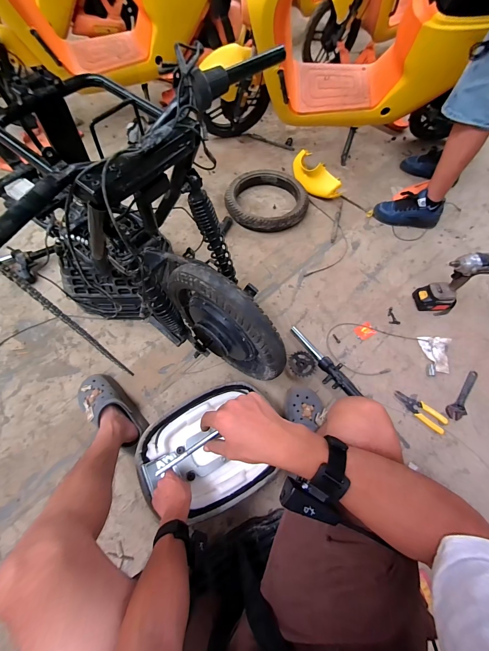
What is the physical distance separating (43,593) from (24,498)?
48.0 cm

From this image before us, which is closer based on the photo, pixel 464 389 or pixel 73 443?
pixel 73 443

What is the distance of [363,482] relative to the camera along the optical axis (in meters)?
0.300

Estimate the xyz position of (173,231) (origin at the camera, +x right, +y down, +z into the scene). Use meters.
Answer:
(-0.309, -0.409, 1.178)

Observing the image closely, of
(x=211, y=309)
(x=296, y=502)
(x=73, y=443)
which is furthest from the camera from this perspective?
(x=73, y=443)

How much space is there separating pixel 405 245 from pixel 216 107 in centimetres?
111.6

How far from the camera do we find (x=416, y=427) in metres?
0.818

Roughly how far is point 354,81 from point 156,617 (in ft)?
5.966

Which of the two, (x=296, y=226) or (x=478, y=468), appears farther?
(x=296, y=226)

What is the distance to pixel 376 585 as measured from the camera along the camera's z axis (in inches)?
12.82

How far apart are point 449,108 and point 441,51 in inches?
11.72

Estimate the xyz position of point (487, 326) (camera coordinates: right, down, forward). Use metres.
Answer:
(0.904, 0.005, 1.006)

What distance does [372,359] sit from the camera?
0.917 meters

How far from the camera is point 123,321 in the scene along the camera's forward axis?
3.149ft

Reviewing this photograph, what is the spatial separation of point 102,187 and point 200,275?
10.06 inches

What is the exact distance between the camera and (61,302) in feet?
3.285

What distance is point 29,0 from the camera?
1.099 m

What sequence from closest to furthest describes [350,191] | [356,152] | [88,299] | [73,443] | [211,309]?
[211,309] → [73,443] → [88,299] → [350,191] → [356,152]

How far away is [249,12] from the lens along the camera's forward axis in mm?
897

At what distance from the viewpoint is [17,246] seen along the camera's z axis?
3.531 ft

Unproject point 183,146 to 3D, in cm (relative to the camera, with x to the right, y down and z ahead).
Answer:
(-9.7, -28.7, 43.2)

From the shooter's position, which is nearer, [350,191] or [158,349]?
[158,349]

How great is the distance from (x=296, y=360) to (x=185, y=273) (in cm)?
47.4
